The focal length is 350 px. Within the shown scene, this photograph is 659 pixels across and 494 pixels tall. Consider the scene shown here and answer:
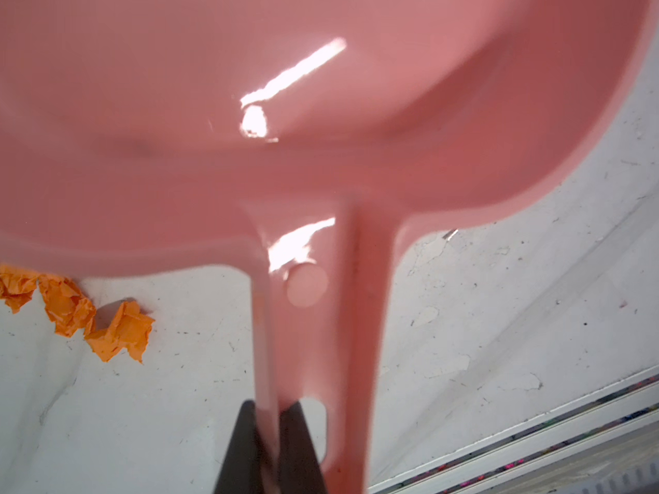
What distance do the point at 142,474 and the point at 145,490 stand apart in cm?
1.8

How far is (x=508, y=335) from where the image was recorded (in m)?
0.257

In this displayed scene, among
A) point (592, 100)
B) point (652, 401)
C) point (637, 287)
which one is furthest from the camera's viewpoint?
point (652, 401)

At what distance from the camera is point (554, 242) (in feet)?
0.759

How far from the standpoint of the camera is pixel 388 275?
7.1cm

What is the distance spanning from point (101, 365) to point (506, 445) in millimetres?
308

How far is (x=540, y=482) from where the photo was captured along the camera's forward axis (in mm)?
332

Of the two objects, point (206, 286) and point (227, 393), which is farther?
point (227, 393)

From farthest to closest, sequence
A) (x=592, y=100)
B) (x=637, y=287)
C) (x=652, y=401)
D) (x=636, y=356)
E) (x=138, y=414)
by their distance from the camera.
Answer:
(x=652, y=401) → (x=636, y=356) → (x=637, y=287) → (x=138, y=414) → (x=592, y=100)

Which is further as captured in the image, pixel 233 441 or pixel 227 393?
pixel 227 393

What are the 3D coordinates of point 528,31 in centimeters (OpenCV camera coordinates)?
(4.4, -4.6, 8.6)

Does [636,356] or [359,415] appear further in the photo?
[636,356]

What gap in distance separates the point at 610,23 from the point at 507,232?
15.4 centimetres

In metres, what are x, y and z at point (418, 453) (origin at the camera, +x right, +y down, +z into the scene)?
(0.064, 0.147, 0.294)

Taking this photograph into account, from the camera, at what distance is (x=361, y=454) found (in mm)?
90

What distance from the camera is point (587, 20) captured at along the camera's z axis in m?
0.080

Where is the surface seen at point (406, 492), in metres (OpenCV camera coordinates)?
(0.060, 0.189, 0.317)

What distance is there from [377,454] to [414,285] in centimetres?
14.1

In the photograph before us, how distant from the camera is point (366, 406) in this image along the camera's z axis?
86 mm

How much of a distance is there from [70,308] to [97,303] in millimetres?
18

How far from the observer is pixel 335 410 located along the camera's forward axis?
8.9 centimetres

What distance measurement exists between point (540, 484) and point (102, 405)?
13.76 inches

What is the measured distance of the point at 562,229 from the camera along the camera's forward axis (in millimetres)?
228
